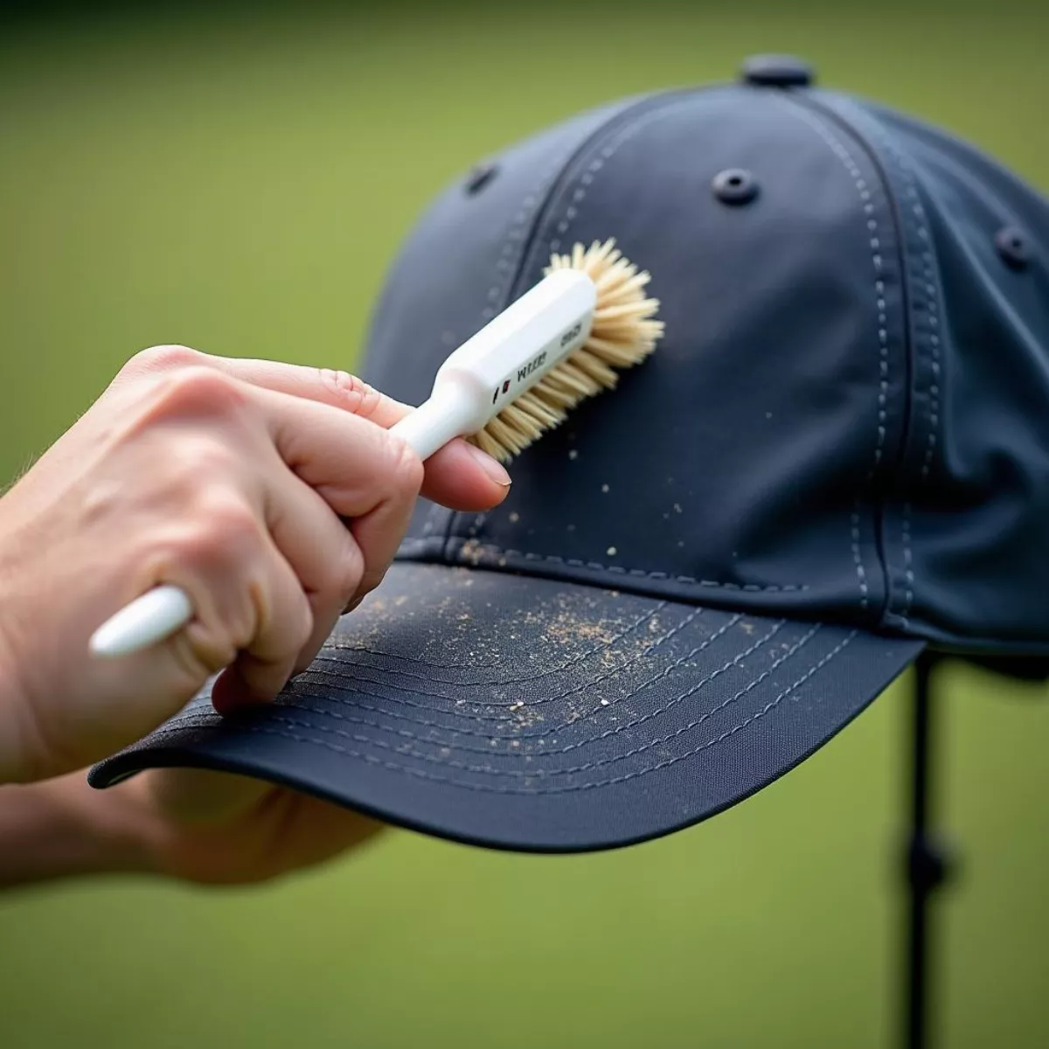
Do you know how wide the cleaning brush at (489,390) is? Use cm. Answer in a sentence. I'd say 3 cm.
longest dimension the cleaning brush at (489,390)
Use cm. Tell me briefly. Looks like 16 cm.
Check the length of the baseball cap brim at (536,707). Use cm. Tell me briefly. Around 19 cm, longest side.
